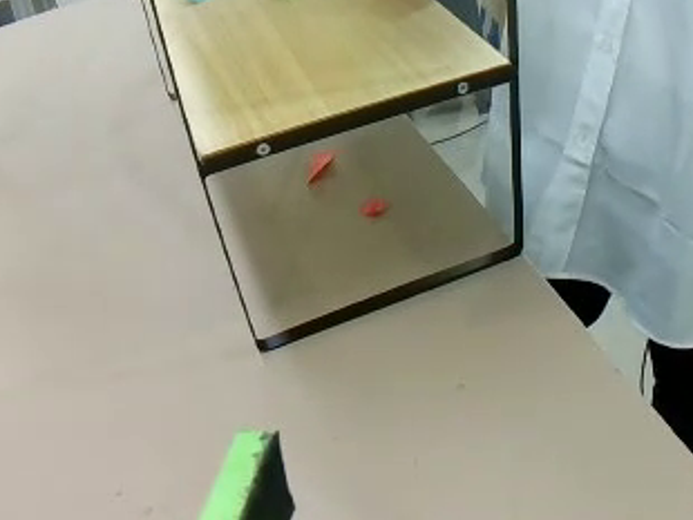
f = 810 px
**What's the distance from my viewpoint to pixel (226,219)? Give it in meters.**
0.680 m.

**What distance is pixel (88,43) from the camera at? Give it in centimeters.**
101.2 cm.

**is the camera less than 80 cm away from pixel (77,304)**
Yes.

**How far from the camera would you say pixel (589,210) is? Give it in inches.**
26.8 in.

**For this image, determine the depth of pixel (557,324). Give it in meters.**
0.534 m.

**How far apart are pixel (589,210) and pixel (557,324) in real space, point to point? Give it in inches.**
7.2 in.

